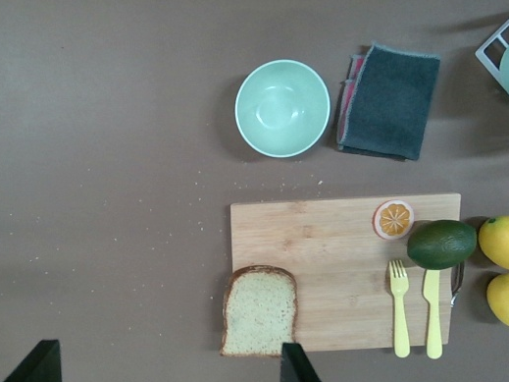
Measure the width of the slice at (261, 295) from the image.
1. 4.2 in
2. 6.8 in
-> 1
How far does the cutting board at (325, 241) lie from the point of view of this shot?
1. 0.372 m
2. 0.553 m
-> 2
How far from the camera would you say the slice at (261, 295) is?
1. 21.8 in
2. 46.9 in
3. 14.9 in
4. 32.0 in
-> 1
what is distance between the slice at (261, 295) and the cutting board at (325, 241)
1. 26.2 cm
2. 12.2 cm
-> 2
